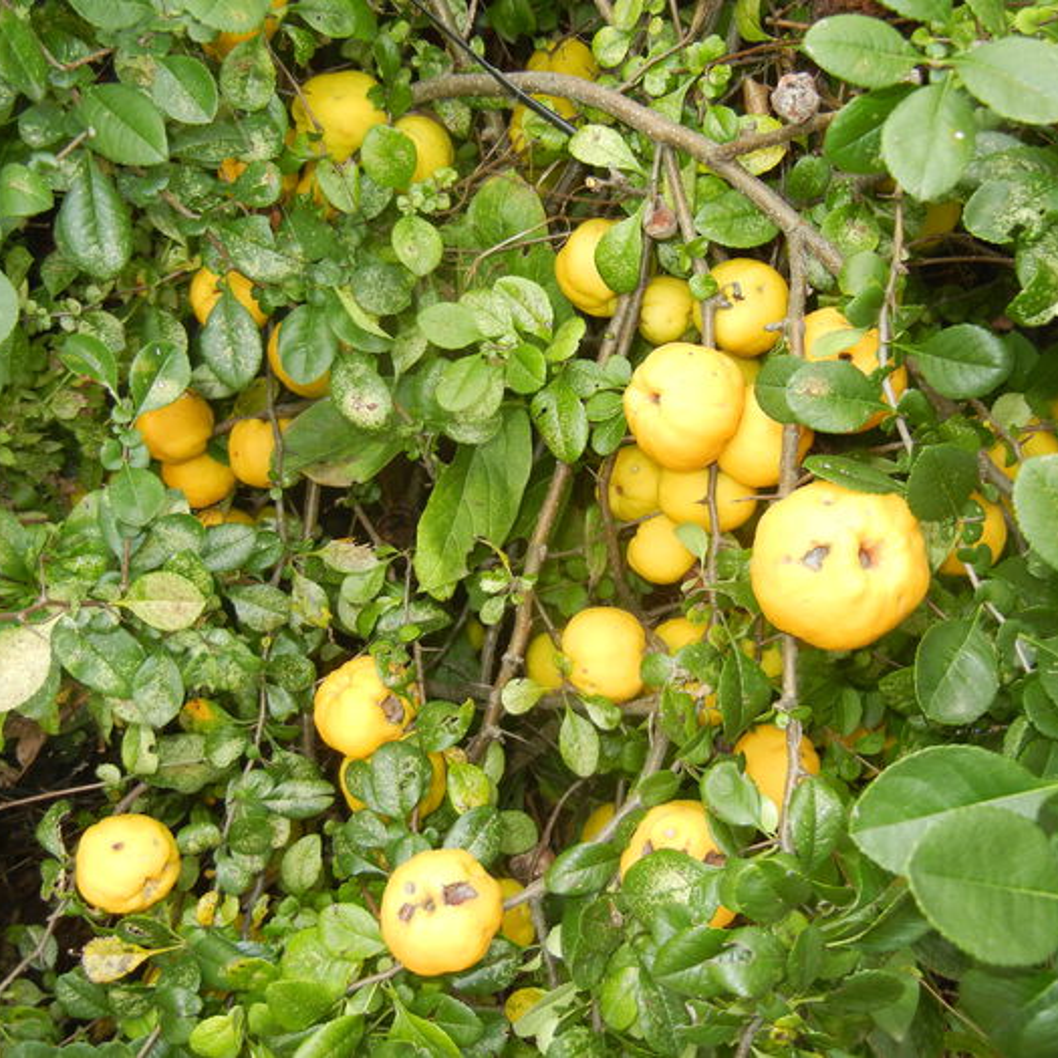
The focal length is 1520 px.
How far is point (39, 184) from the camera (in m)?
0.448
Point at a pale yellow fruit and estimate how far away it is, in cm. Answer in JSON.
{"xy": [684, 404], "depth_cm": 43.4}
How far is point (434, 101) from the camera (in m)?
0.532
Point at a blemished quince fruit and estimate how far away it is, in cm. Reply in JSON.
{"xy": [839, 565], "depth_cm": 39.4}
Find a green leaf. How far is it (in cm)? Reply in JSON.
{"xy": [938, 797], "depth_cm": 33.8}
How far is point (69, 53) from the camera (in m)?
0.456
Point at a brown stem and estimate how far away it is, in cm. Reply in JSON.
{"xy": [643, 127], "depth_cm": 47.2}
